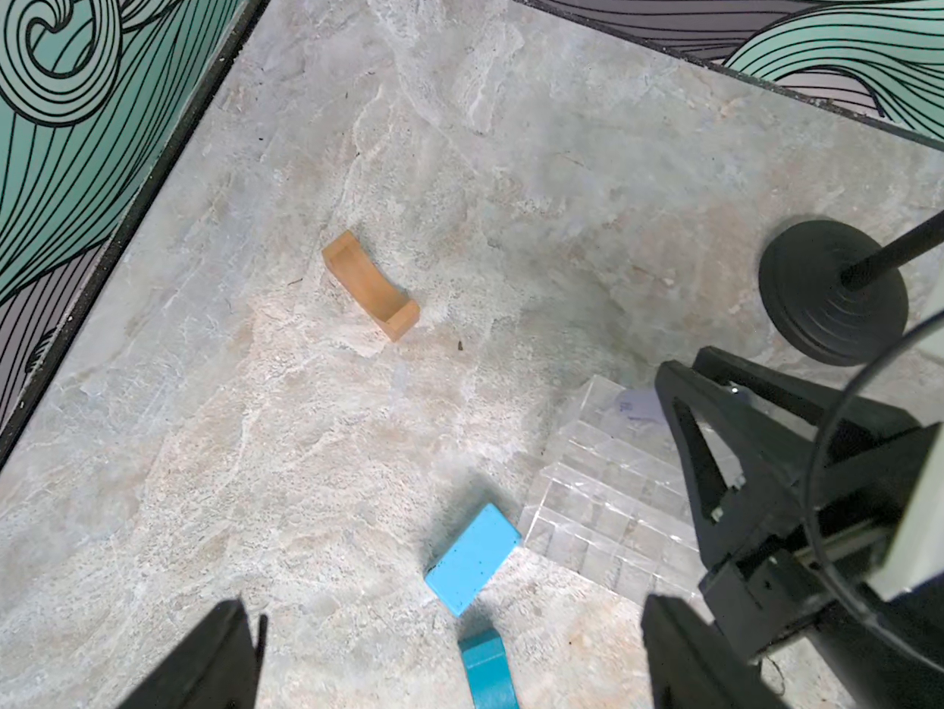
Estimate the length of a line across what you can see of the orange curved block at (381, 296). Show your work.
Real size ≈ 7.9 cm
Opposite edges: (333, 241), (409, 329)
Apparent size = √((409 - 333)² + (329 - 241)²) = 116 px
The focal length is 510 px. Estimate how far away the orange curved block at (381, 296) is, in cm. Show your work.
Depth = focal length × real size / apparent size = 510 × 7.9 / 116 = 34.7 cm
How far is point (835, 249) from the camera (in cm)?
39.9
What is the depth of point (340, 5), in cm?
45.2
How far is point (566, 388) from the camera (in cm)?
36.6
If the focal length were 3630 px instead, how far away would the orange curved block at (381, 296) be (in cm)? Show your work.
Depth = focal length × real size / apparent size = 3630 × 7.9 / 116 = 247.2 cm
